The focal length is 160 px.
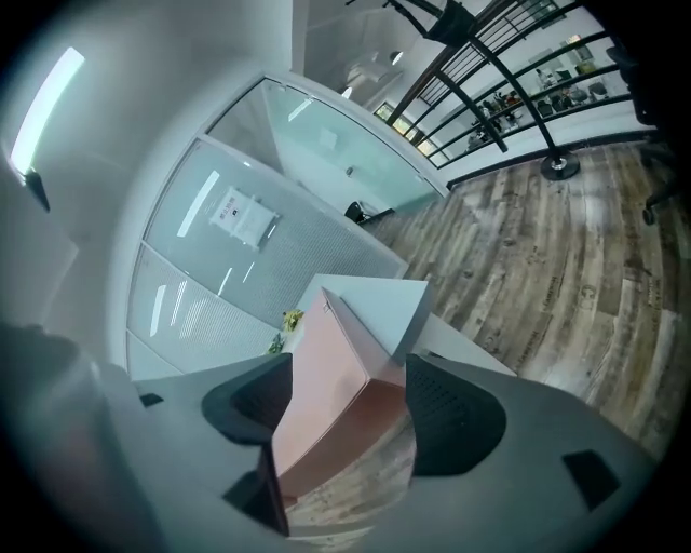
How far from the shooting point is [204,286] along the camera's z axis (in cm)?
115.6

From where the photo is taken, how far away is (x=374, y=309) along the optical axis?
0.829 feet

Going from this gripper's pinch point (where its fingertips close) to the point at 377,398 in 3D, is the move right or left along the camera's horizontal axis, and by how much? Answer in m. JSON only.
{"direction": "right", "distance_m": 0.031}

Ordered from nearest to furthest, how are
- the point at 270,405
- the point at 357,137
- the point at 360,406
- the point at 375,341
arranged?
the point at 270,405
the point at 360,406
the point at 375,341
the point at 357,137

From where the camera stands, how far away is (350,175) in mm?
2179

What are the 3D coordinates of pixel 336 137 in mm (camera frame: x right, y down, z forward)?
(-82, -1598, 1564)

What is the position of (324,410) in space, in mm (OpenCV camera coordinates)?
(-16, 114, 113)

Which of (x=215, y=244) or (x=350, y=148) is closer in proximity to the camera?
(x=215, y=244)

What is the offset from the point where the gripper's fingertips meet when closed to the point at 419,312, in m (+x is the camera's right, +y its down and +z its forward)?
(0.094, -0.010, 0.068)

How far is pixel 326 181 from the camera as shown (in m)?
2.732

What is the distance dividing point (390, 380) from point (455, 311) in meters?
0.990

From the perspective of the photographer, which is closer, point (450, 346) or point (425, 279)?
point (450, 346)

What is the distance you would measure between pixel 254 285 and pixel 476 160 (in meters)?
2.288

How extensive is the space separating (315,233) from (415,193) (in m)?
1.359

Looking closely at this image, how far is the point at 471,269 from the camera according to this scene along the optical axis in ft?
2.908

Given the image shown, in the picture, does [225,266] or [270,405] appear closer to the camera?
[270,405]

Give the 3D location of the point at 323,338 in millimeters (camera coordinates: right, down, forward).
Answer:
(-21, 67, 165)

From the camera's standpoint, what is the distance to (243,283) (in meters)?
1.239

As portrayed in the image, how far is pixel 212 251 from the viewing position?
1.136 meters

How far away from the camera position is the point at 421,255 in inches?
56.43

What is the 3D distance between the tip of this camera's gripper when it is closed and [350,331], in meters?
0.051

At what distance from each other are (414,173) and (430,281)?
119.2 cm

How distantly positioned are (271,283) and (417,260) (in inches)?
51.89

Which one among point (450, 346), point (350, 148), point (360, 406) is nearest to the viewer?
point (360, 406)

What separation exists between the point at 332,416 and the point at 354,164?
2377 millimetres

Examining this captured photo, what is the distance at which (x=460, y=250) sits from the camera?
103.5 centimetres

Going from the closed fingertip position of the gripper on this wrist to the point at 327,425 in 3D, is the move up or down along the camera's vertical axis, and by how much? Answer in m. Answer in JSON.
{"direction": "down", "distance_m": 0.062}
